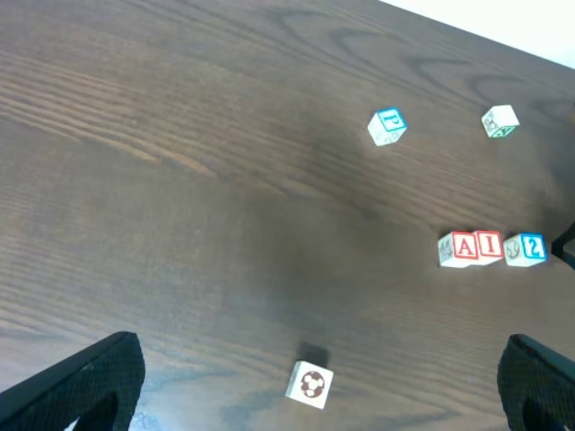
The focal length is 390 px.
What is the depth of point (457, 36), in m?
0.578
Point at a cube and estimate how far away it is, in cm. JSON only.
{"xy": [500, 119], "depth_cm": 49.4}
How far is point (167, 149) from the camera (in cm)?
40.7
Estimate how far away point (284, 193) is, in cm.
41.8
